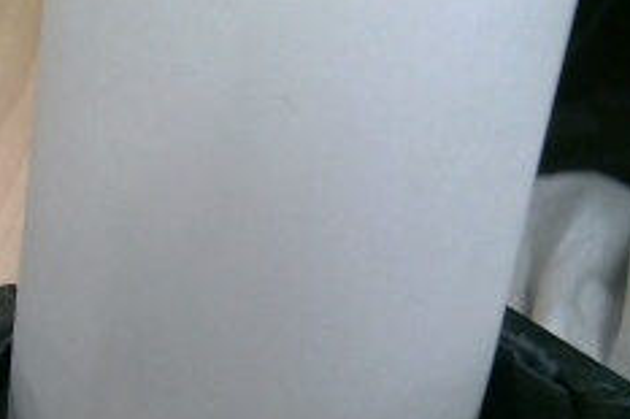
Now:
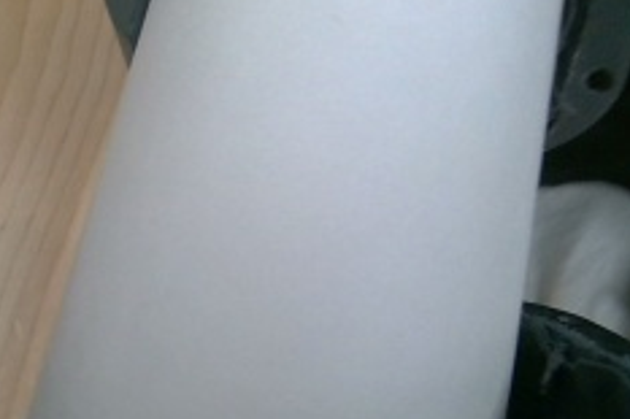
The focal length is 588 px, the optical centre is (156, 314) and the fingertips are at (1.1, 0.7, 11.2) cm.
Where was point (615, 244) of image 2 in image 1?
[603, 231]
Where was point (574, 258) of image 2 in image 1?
[565, 243]
